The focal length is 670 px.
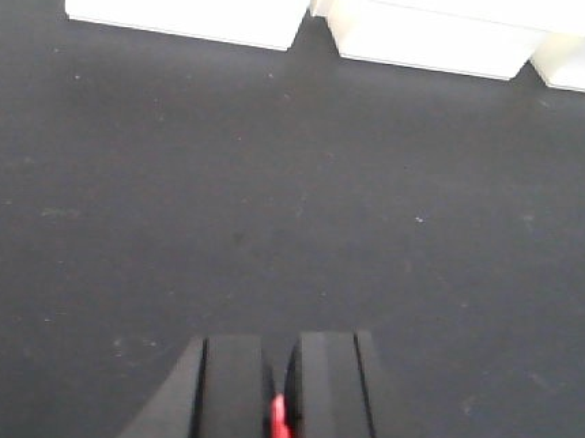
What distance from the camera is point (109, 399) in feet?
0.77

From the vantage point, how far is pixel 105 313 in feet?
0.85

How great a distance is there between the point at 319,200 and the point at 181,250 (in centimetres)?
8.1

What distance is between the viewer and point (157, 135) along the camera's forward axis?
1.106ft

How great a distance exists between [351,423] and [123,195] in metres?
0.23

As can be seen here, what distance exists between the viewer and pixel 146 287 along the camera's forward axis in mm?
272

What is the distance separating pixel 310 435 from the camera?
85 mm

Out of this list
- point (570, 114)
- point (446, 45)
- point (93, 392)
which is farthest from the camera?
point (570, 114)

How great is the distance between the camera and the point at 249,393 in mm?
96

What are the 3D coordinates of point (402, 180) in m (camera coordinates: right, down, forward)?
(0.060, -0.021, 0.369)

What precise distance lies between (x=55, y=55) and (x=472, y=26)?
0.25 meters

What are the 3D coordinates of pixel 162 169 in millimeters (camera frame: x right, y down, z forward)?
(-62, -24, 321)

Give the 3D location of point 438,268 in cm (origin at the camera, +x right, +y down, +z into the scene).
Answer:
(7.1, 2.4, 32.8)

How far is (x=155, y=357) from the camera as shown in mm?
252

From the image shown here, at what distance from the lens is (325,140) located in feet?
1.23

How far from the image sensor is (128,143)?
0.33 m

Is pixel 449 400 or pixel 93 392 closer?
pixel 93 392

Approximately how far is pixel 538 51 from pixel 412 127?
13.9 cm

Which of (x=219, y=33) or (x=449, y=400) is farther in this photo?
(x=219, y=33)

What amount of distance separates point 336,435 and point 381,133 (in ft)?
1.05

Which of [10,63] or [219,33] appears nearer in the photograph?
[10,63]

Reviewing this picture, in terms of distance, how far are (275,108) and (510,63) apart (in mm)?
179

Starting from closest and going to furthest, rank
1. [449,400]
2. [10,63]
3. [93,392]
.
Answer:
[93,392] → [449,400] → [10,63]
